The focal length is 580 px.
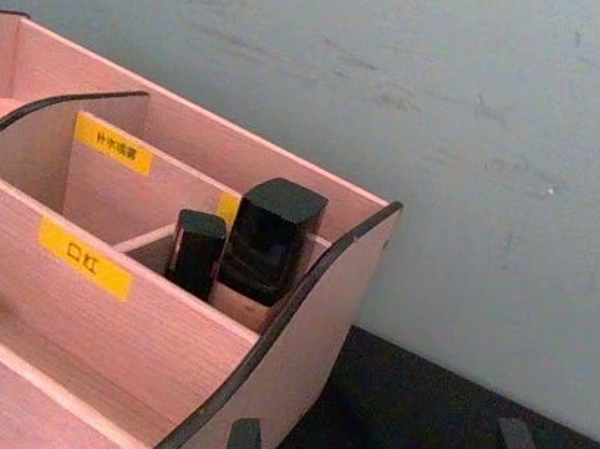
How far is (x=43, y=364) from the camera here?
0.259 metres

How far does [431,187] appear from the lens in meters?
0.397

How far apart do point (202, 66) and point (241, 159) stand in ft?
0.429

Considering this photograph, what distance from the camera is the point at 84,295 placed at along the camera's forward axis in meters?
0.252

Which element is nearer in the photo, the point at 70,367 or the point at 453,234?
the point at 70,367

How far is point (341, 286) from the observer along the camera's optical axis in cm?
26.2

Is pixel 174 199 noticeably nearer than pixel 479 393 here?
Yes

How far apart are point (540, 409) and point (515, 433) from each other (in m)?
0.313

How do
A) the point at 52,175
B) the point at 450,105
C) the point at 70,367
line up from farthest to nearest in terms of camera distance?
the point at 450,105, the point at 52,175, the point at 70,367

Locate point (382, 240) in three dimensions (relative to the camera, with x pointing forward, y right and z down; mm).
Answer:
(293, 42, 8)

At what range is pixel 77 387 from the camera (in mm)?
253

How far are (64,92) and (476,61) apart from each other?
0.261 meters

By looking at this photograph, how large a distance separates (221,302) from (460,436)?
0.688ft

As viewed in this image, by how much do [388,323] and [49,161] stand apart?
0.260 metres

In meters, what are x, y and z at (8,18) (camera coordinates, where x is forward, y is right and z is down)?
(0.379, -0.179, -0.127)

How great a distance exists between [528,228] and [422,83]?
0.121 metres

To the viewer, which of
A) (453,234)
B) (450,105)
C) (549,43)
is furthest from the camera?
(453,234)

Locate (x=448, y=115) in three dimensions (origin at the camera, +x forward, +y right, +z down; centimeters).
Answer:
(37.8, 9.8, -7.2)

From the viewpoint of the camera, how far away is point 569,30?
1.104 ft

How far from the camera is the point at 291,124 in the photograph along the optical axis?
42.0cm

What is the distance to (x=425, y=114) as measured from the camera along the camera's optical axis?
38.3 cm

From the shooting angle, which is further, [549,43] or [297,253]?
[549,43]

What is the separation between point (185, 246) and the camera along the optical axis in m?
0.244
